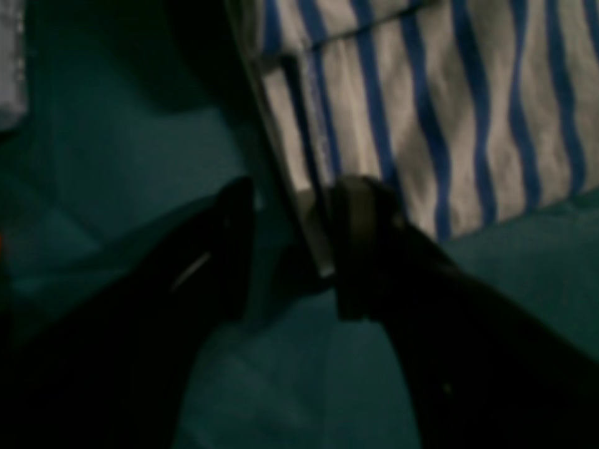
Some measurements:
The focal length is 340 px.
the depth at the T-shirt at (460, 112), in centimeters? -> Its depth is about 11.9 centimeters.
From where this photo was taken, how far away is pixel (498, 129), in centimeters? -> About 12.2 centimeters from the camera.
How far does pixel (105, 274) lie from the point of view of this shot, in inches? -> Its depth is about 4.7 inches.
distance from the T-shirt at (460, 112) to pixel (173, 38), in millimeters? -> Somewhere around 100 millimeters.
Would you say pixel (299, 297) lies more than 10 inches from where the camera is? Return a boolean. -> false
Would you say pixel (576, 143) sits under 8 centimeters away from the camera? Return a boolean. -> false
